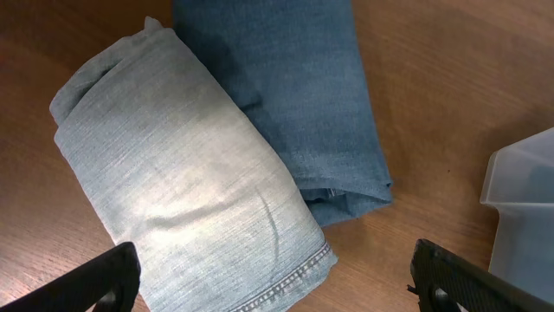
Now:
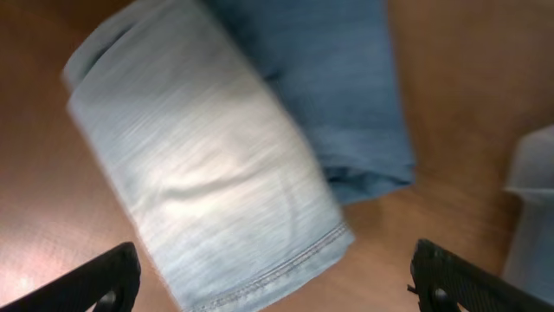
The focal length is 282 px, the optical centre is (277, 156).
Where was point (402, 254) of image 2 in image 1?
[386, 271]
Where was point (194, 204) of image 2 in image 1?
[178, 232]
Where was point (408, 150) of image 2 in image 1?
[384, 170]
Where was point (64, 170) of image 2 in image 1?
[50, 202]
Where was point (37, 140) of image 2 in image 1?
[23, 173]
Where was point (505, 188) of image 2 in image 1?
[481, 202]
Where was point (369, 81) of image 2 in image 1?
[344, 107]
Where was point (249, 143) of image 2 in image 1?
[230, 171]
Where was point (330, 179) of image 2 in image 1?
[312, 201]
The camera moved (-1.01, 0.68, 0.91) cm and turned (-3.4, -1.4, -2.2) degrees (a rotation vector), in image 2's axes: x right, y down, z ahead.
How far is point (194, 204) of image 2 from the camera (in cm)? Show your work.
Same point in image 1: (178, 232)
Lens distortion: small
Corrected for the turn = (178, 232) rotated by (3.4, 1.4, 2.2) degrees = (185, 210)
Disparity in x = 185 − 194 = -9 px, too small to triangulate
Estimated depth ≈ 21.4 cm
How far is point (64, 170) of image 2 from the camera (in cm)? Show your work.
Same point in image 1: (50, 202)
Lens distortion: small
Corrected for the turn = (50, 202) rotated by (3.4, 1.4, 2.2) degrees = (61, 176)
Disparity in y = 176 − 170 = 6 px, too small to triangulate
Estimated depth ≈ 27.8 cm
